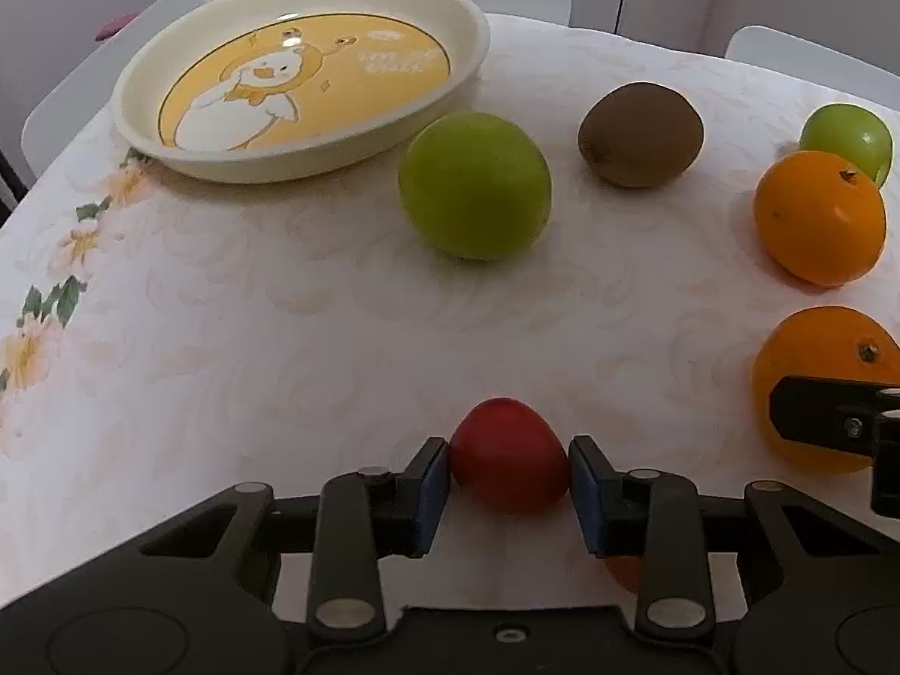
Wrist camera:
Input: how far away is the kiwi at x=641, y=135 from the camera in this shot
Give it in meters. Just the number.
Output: 0.222
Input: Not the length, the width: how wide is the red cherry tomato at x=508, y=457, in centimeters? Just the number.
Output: 3.4
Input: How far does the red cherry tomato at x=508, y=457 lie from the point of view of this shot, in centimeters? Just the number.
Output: 14.2
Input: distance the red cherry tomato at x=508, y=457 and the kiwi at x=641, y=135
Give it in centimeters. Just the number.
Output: 14.9
